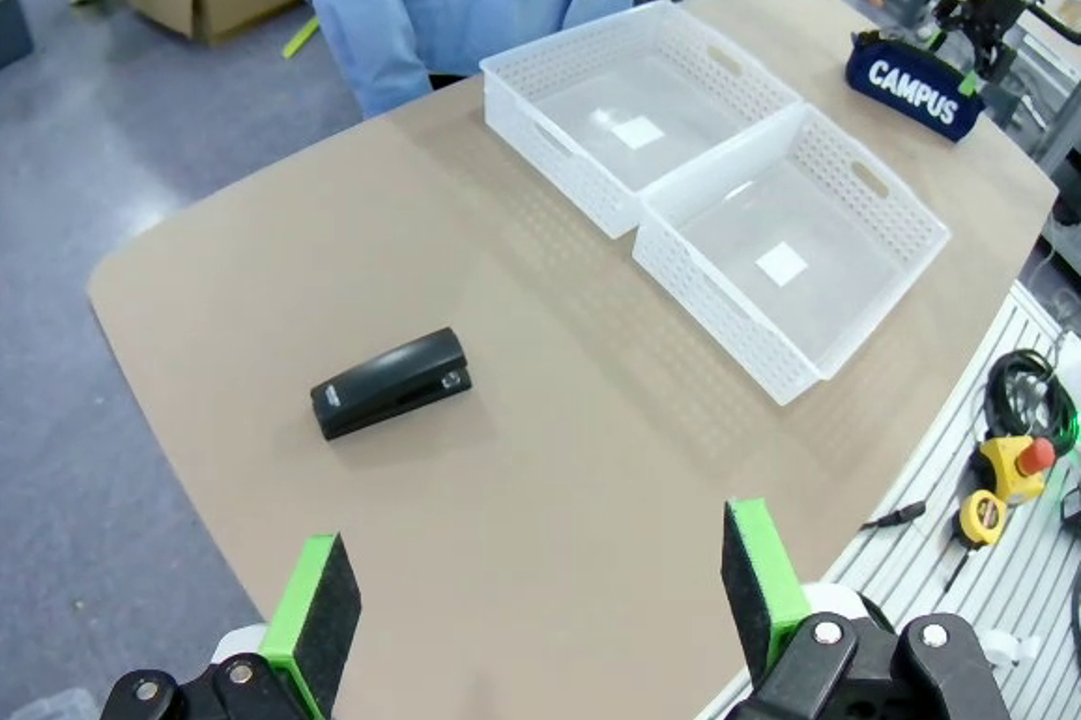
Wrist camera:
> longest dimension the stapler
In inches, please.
4.5 inches
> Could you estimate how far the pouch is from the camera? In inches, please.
30.6 inches
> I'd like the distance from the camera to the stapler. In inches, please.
18.8 inches
